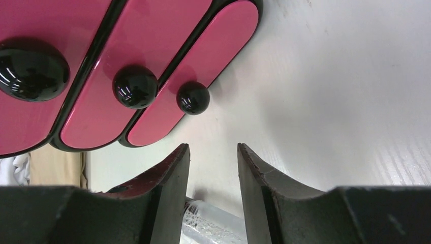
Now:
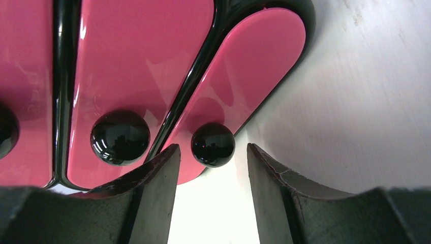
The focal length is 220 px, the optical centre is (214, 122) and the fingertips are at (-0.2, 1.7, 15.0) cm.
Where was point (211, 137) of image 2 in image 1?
[194, 92]
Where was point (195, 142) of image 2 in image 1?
[181, 95]
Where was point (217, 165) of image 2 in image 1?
[196, 113]
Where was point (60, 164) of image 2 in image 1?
[59, 121]
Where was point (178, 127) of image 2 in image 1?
[167, 84]
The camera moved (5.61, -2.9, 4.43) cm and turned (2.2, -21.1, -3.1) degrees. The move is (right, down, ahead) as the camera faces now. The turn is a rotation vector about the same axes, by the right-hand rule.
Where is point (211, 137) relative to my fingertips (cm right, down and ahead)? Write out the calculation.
Same point in image 1: (194, 92)
Lens distortion: small
Without the rotation = (194, 92) rotated by (-2.2, 21.1, 3.1) degrees = (278, 101)
Parallax in x = 278 - 211 = 67 px
Pixels from centre = 278 - 214 = 64 px
Depth = (focal length * move right - pixels from centre * move ahead) / parallax = (220 * 5.61 - 64 * 4.43) / 67 = (1234.2 - 283.52) / 67 = 950.68 / 67 = 14.2 cm
Right of the camera = (x - centre x) * depth / focal length = (211 - 214) * 14.2 / 220 = -0.2 cm
Down from the camera = (y - centre y) * depth / focal length = (137 - 122) * 14.2 / 220 = 1.0 cm
From the fingertips = (right, down, depth) - fingertips = (-0.2, 1.0, 14.2) - (-0.2, 1.7, 15.0) = (0.0, -0.7, -0.8) cm
Is that point where the fingertips would close? maybe
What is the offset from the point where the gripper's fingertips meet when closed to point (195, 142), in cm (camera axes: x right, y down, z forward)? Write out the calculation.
Same point in image 1: (181, 95)
Lens distortion: small
Without the rotation = (181, 95) rotated by (-2.2, 21.1, 3.1) degrees = (264, 104)
Parallax in x = 264 - 195 = 69 px
Pixels from centre = 264 - 214 = 50 px
Depth = (focal length * move right - pixels from centre * move ahead) / parallax = (220 * 5.61 - 50 * 4.43) / 69 = (1234.2 - 221.5) / 69 = 1012.7 / 69 = 14.7 cm
Right of the camera = (x - centre x) * depth / focal length = (195 - 214) * 14.7 / 220 = -1.3 cm
Down from the camera = (y - centre y) * depth / focal length = (142 - 122) * 14.7 / 220 = 1.3 cm
From the fingertips = (right, down, depth) - fingertips = (-1.3, 1.3, 14.7) - (-0.2, 1.7, 15.0) = (-1.1, -0.4, -0.3) cm
Is that point where the fingertips would close? yes
